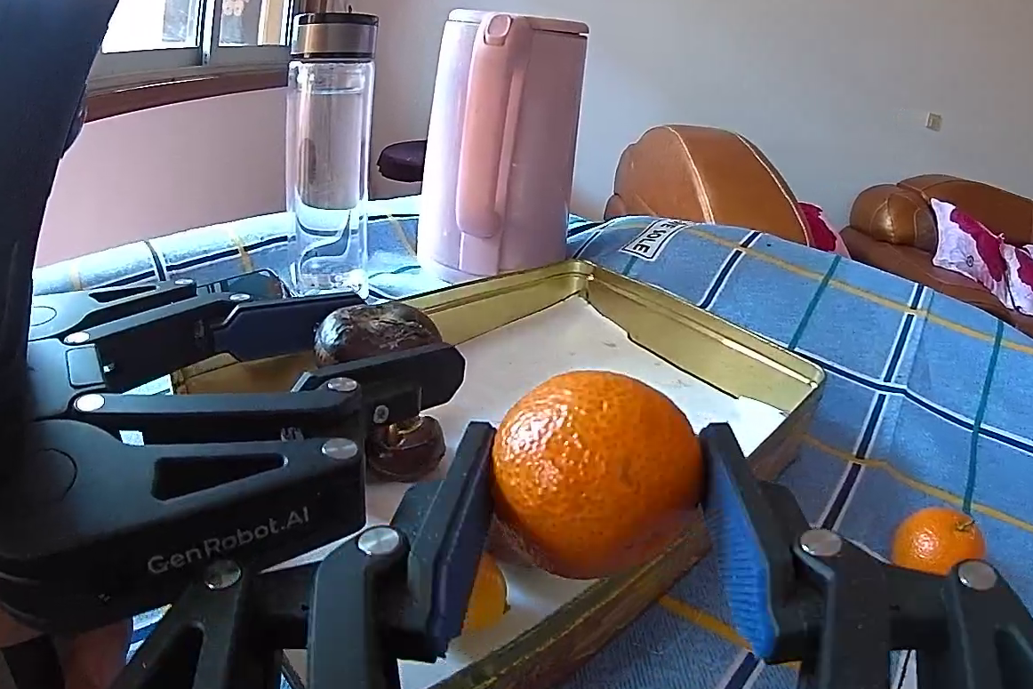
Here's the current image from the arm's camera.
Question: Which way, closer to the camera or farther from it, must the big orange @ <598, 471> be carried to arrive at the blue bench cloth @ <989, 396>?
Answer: farther

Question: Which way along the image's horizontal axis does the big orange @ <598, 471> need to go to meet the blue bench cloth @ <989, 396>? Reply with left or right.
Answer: right

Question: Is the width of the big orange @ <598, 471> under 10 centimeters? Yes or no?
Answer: yes

